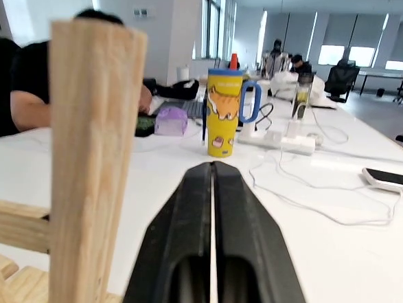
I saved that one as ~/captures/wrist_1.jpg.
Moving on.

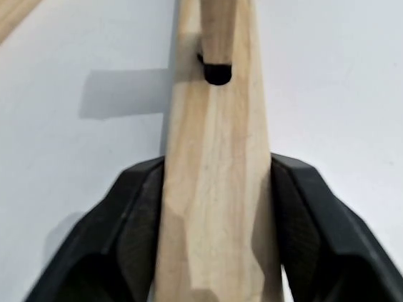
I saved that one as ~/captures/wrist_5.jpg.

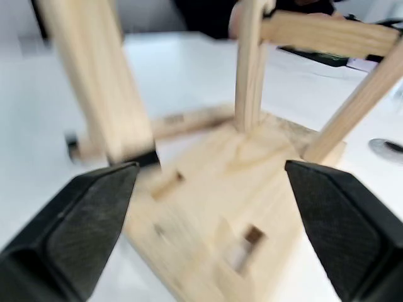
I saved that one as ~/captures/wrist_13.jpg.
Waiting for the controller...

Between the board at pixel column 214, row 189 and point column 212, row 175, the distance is 1.7 cm.
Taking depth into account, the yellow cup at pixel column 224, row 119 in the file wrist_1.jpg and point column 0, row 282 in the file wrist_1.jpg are 44.0 cm apart.
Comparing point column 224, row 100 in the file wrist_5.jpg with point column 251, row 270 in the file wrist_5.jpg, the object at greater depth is point column 224, row 100 in the file wrist_5.jpg.
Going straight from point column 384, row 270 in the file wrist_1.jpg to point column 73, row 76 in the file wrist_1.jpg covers 35.4 cm.
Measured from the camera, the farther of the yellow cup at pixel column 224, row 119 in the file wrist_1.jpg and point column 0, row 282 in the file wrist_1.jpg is the yellow cup at pixel column 224, row 119 in the file wrist_1.jpg.
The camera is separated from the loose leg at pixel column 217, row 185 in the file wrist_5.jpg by 8.1 cm.
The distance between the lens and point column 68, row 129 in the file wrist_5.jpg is 10.2 cm.
